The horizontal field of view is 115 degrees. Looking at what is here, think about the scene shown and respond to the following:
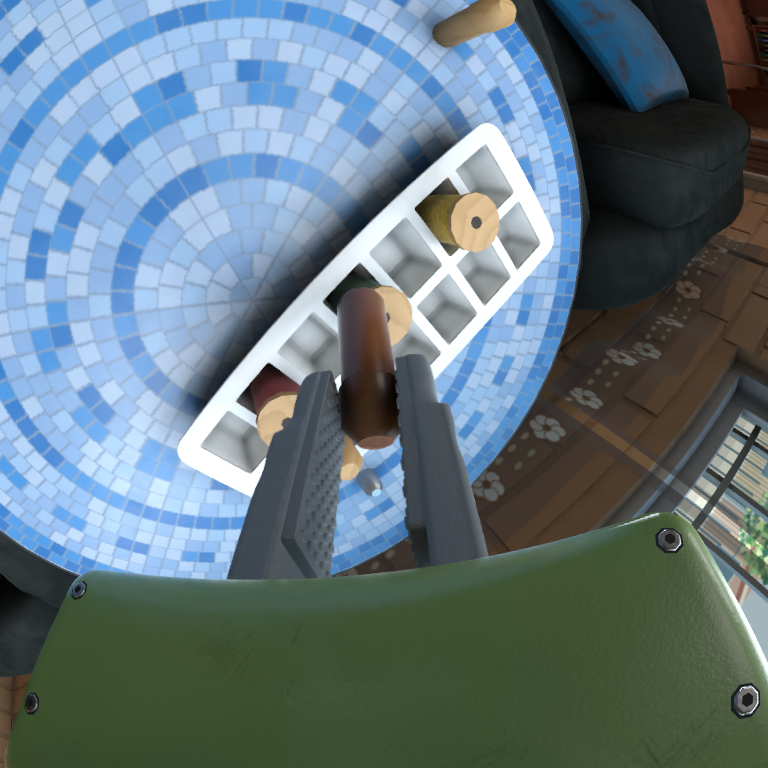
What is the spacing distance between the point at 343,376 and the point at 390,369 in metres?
0.016

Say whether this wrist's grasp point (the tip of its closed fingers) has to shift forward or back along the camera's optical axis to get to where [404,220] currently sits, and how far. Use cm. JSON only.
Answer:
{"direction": "forward", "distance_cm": 4.8}

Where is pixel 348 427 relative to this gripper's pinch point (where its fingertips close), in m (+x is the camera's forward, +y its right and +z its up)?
(-0.024, -0.006, -0.019)

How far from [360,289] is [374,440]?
61 millimetres

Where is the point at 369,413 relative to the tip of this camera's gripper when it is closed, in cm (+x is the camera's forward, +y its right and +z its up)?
(-2.8, 0.1, -1.5)

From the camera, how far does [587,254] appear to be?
41.0cm

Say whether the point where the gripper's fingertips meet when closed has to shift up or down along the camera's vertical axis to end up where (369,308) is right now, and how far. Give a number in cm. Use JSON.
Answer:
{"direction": "up", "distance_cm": 2.3}

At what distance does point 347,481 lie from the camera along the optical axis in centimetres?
29.7

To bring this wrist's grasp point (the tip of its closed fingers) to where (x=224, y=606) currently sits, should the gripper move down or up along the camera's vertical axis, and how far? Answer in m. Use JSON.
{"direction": "down", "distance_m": 0.036}

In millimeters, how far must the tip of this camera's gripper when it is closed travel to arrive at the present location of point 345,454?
74

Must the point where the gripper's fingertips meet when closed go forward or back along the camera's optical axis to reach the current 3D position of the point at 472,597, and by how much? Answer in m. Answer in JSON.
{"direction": "back", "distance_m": 0.107}

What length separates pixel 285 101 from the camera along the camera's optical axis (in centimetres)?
16.0

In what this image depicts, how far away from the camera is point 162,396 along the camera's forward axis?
203 millimetres

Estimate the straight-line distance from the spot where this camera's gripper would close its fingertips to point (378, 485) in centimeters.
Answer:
16.5

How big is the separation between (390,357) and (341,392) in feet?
0.071

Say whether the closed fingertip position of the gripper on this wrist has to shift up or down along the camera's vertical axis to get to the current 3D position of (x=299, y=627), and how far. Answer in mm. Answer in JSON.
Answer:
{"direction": "down", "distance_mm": 36}

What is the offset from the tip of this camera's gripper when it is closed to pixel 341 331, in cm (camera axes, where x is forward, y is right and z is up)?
(-0.5, -1.1, 1.4)

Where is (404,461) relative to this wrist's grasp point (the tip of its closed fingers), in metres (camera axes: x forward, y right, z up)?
(-0.064, 0.010, -0.022)

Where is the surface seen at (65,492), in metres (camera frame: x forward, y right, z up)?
(0.193, -0.223, -0.076)

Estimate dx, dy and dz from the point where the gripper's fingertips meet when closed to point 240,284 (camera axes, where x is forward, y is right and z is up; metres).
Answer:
(0.052, -0.075, 0.050)
